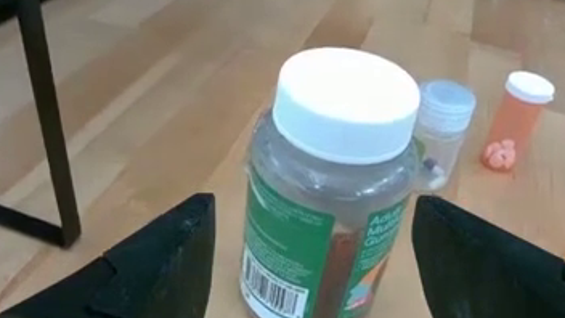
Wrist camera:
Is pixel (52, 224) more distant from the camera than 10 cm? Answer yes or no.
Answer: Yes
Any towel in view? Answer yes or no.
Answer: No
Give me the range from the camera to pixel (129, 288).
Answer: About 6.7 cm
